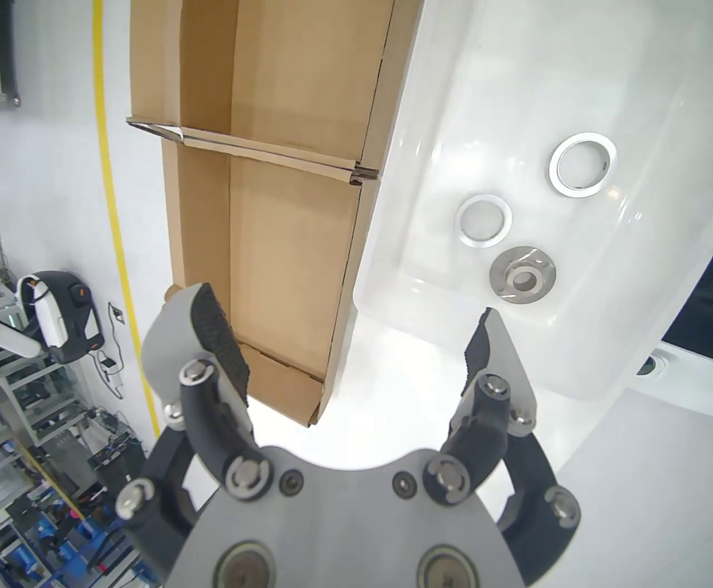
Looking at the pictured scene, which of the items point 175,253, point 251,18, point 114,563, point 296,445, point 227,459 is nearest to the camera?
point 227,459

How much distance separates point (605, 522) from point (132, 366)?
9.291 feet

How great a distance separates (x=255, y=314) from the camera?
16.31 inches

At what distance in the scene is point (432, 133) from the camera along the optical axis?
24.2 cm

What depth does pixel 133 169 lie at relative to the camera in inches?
53.89

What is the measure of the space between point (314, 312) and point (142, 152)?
62.16 inches

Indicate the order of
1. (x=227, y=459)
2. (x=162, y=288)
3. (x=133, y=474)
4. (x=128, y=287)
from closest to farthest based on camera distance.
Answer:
(x=227, y=459), (x=162, y=288), (x=128, y=287), (x=133, y=474)

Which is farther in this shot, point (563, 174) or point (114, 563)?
point (114, 563)

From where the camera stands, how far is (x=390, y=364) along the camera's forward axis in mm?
350

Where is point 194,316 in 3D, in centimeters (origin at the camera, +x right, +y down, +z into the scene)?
(-5.1, 0.6, 8.8)

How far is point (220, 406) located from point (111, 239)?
221.7 centimetres

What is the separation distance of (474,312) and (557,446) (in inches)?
7.82

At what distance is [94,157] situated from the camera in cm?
145.2

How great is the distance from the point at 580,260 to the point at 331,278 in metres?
0.26

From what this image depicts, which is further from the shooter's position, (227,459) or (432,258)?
(432,258)

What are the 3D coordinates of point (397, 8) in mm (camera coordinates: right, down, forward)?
(38, -223, 189)

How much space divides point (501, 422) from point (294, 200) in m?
0.31

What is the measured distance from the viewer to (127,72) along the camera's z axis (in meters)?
1.16

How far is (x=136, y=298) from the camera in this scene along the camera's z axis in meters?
1.77

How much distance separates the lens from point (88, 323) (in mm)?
2013

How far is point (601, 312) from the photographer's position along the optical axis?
0.24 m

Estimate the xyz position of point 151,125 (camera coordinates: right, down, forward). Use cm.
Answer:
(-21.7, -19.0, 27.8)
